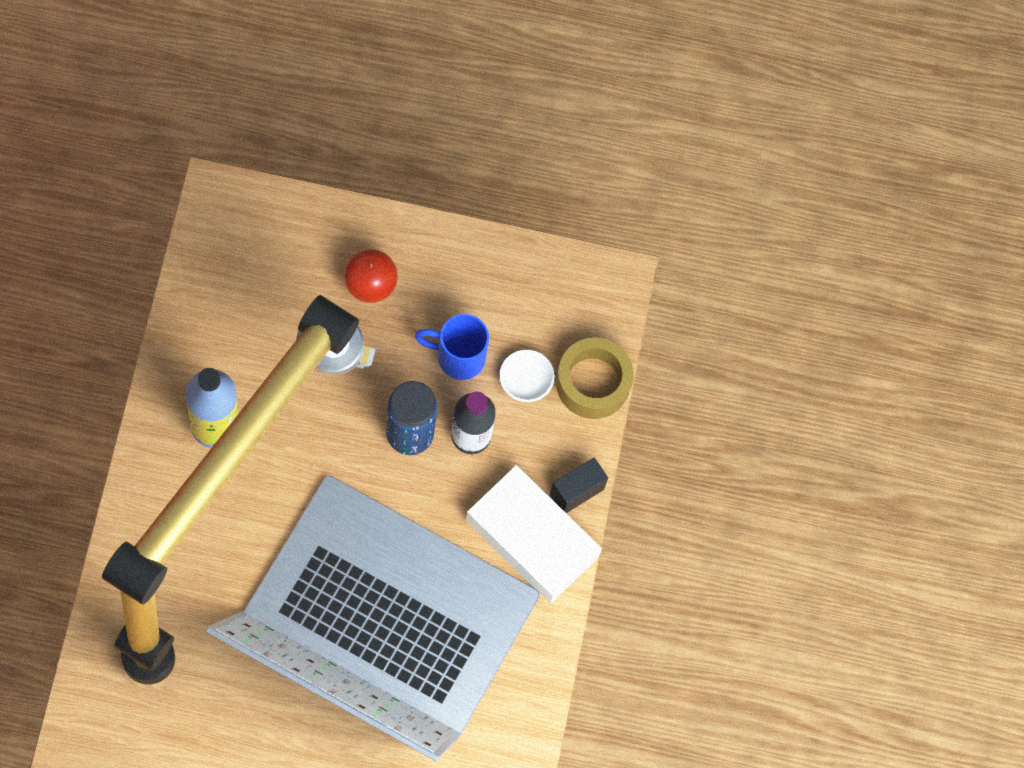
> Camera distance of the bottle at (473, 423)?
around 387cm
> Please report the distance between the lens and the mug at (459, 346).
around 403cm
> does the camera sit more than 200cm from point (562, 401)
yep
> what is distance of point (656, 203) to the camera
around 487cm
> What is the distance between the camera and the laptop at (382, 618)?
around 389cm
